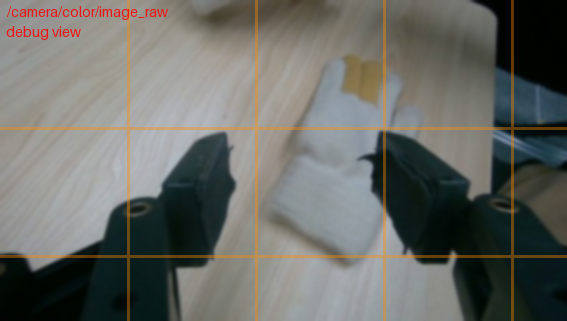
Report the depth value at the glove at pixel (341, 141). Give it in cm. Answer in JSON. {"result_cm": 22.4}
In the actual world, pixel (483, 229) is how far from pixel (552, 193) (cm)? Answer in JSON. {"result_cm": 28.8}
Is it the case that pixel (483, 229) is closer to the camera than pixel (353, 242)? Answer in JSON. {"result": true}
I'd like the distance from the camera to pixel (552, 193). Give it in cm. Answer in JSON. {"result_cm": 26.7}
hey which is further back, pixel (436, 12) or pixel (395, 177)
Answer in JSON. {"result": "pixel (436, 12)"}
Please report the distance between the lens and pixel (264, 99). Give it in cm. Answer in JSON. {"result_cm": 26.2}
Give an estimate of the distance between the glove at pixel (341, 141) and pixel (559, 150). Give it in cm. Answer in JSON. {"result_cm": 132.8}
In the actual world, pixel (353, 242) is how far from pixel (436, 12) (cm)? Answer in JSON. {"result_cm": 35.2}
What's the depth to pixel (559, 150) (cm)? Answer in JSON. {"result_cm": 109.5}
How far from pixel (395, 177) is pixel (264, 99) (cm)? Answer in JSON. {"result_cm": 18.7}
